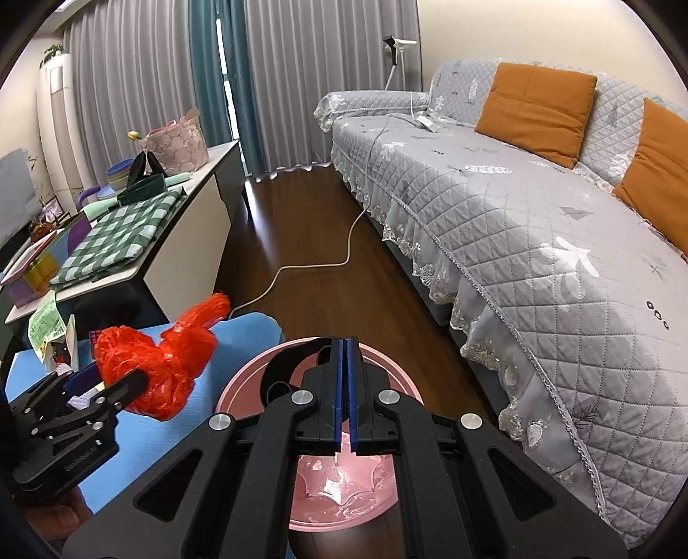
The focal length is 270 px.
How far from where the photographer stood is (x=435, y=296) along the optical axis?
1.821ft

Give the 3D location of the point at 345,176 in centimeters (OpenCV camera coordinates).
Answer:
(0.9, -52.1, 123.6)

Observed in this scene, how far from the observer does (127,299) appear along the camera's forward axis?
0.962ft

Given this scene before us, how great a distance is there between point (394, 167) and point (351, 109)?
97.3 centimetres

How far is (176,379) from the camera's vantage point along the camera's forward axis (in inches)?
6.44

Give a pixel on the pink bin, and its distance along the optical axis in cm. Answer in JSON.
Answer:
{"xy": [241, 387], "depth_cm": 30.9}

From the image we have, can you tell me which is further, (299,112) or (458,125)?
(299,112)

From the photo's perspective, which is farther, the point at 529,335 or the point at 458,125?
the point at 458,125

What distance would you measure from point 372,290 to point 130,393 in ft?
2.415

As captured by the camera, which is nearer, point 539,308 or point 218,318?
point 218,318

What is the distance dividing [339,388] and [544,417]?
365 mm

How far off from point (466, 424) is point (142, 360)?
0.201 m

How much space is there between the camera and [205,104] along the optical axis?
1.437 m

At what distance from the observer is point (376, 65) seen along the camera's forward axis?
1536 millimetres

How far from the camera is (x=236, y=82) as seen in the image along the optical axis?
1.403 metres

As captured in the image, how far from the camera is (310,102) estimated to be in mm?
1655

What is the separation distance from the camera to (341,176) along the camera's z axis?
1.357 meters

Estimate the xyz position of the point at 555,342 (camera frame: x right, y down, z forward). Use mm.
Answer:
(265, 76, 245)
